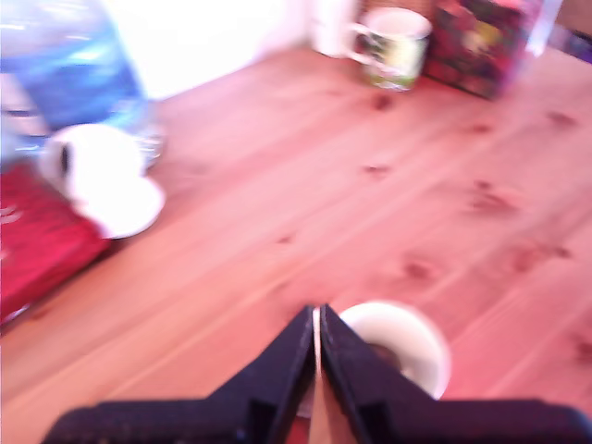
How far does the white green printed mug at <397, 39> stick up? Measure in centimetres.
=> 8.1
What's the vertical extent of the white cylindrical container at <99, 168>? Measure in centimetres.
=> 11.8
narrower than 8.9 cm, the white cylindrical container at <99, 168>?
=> no
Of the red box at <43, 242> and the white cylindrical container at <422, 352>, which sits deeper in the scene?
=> red box
